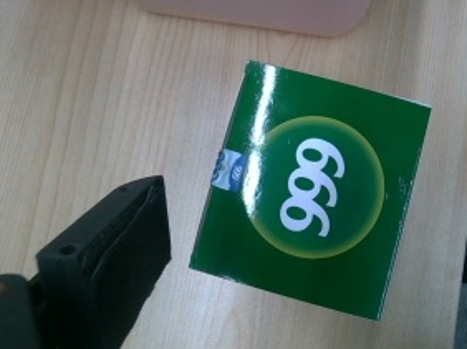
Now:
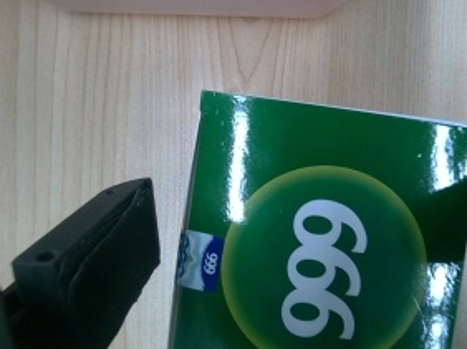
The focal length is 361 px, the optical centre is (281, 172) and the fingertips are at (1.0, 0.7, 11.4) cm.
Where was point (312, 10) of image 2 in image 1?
[329, 29]
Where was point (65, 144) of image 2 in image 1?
[128, 108]
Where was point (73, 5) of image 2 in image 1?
[152, 6]
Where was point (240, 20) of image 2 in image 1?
[275, 33]
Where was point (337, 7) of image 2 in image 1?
[349, 30]
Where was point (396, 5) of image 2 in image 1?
[395, 35]
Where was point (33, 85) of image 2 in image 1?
[112, 61]
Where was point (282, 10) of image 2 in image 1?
[306, 25]
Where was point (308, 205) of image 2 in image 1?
[307, 141]
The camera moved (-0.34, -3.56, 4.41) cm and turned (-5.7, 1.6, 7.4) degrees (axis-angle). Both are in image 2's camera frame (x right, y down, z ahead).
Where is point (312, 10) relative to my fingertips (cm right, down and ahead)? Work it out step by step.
Match in image 1: (329, 29)
Lens distortion: small
Without the rotation = (329, 29) rotated by (5.7, -1.6, -7.4) degrees = (299, -19)
Shift in y = -19 - 10 = -29 px
Pixels from centre = -19 - 172 = -191 px
Depth = (focal length × move down - pixels from centre × move ahead) / shift = (361 × (-3.56) - (-191) × 4.41) / (-29) = (-1285.16 - (-842.31)) / (-29) = -442.85 / (-29) = 15.3 cm
Right of the camera = (x - centre x) × depth / focal length = (312 - 281) × 15.3 / 361 = 1.3 cm
Down from the camera = (y - centre y) × depth / focal length = (10 - 172) × 15.3 / 361 = -6.9 cm
Offset = (right, down, depth) - fingertips = (1.3, -6.9, 15.3) - (1.0, 0.7, 11.4) = (0.3, -7.6, 3.9) cm
Would the fingertips close on that exact spot? no
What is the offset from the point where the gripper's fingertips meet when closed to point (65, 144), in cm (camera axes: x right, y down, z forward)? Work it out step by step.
Match in image 1: (128, 108)
Lens distortion: small
Without the rotation = (128, 108) rotated by (5.7, -1.6, -7.4) degrees = (103, 91)
Shift in y = 91 - 144 = -53 px
Pixels from centre = 91 - 172 = -81 px
Depth = (focal length × move down - pixels from centre × move ahead) / shift = (361 × (-3.56) - (-81) × 4.41) / (-53) = (-1285.16 - (-357.21)) / (-53) = -927.95 / (-53) = 17.5 cm
Right of the camera ≈ -10.6 cm
Down from the camera ≈ -1.4 cm
Offset = (right, down, depth) - fingertips = (-10.6, -1.4, 17.5) - (1.0, 0.7, 11.4) = (-11.6, -2.1, 6.1) cm
Would the fingertips close on that exact spot? no
